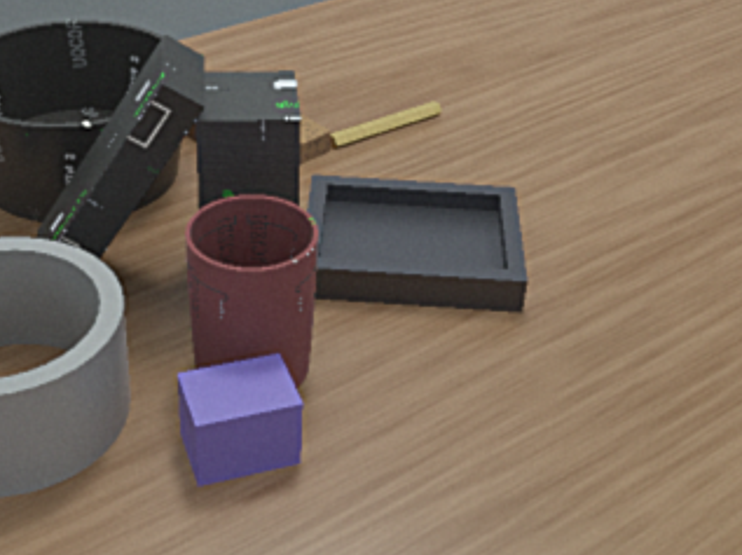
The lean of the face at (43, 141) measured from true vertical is 6 degrees.
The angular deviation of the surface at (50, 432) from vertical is 0 degrees.
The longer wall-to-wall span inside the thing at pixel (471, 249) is 83mm.
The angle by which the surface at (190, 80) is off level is 33 degrees.
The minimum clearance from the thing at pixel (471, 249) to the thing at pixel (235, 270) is 24mm.
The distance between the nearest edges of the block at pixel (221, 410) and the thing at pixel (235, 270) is 5mm.
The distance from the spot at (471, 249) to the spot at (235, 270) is 153mm.
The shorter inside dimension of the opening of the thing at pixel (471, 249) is 60mm.
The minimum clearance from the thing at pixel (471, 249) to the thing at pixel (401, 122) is 52mm.
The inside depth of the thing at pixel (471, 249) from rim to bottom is 9mm.
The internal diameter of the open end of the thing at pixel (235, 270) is 47mm.
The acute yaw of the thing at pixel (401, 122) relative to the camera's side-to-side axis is 36 degrees.
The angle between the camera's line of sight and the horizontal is 37 degrees.
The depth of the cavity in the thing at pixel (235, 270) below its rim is 64mm.
